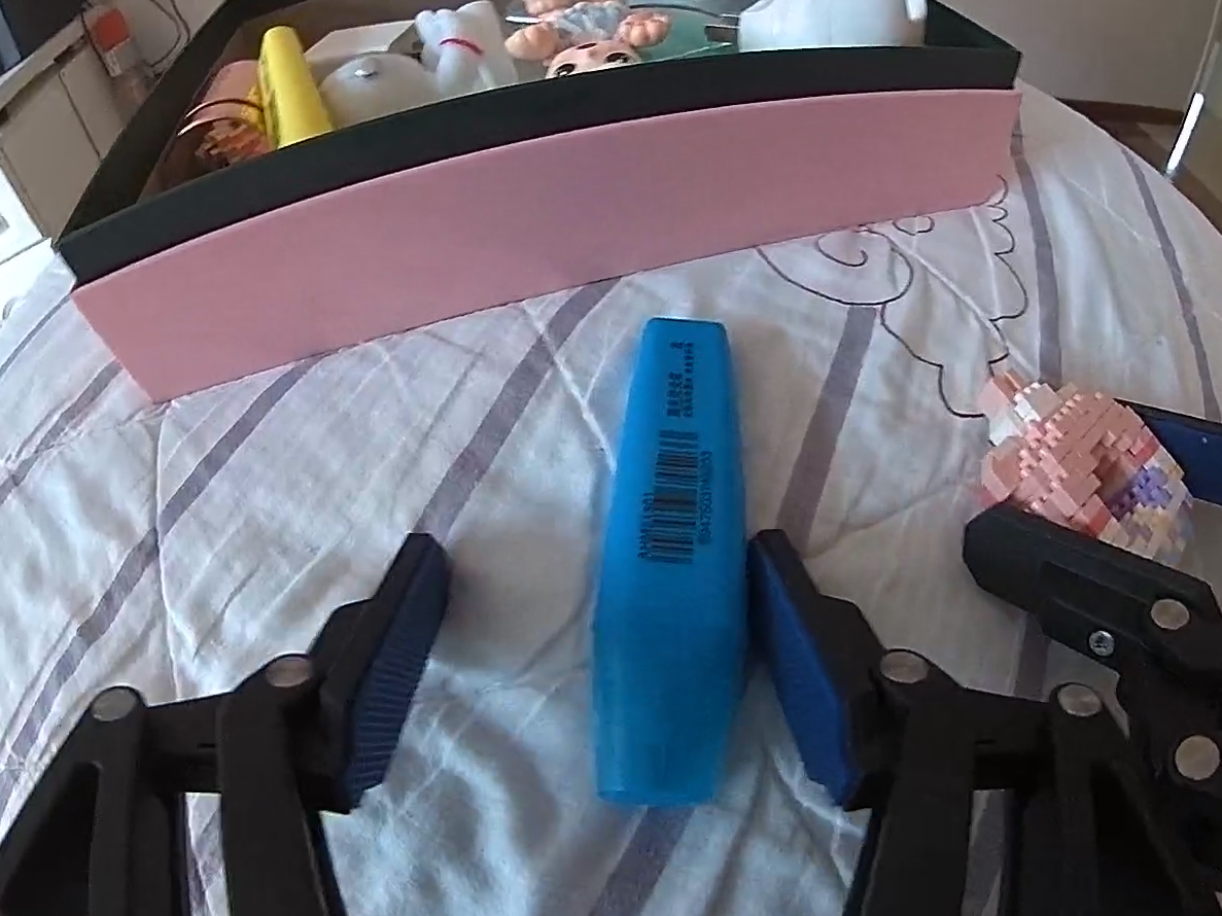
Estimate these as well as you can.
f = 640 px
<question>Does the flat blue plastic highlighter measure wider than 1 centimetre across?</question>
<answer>Yes.</answer>
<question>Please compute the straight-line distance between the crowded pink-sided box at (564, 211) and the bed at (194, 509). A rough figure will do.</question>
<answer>Approx. 12 centimetres.</answer>
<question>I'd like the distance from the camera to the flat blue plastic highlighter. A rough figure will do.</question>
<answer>Approx. 10 centimetres.</answer>
